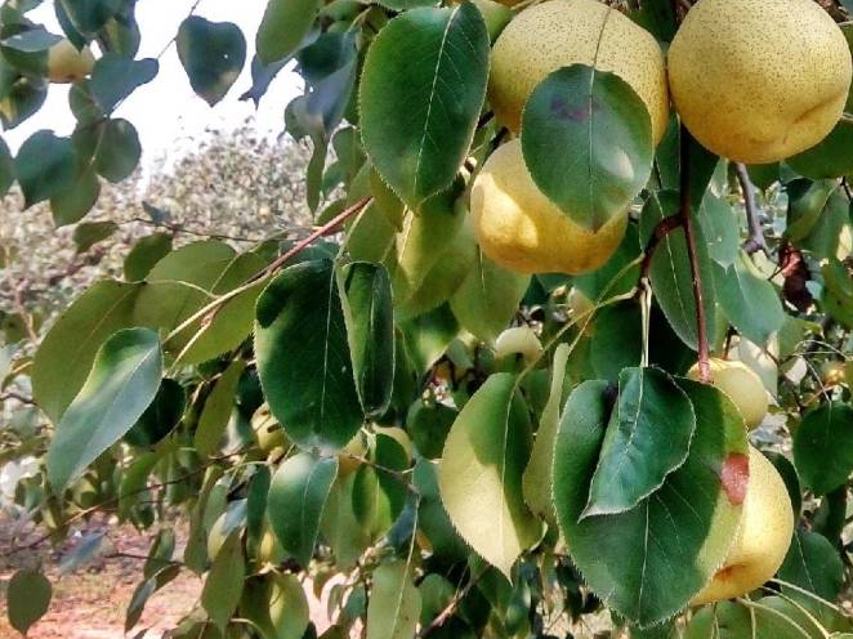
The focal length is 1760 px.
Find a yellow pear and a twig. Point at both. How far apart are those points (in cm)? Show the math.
Yellow pear: pixel (758, 72), depth: about 79.8 cm
Twig: pixel (692, 257), depth: about 82.1 cm
Offset across the image: about 8.9 cm
Depth offset = 82.1 - 79.8 = 2.3 cm
Straight-line distance = sqrt(offset across the image^2 + depth offset^2) = sqrt(8.9^2 + 2.3^2) = 9.2 cm
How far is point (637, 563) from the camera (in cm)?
73.8
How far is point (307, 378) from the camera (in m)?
0.89
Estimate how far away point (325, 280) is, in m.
0.92
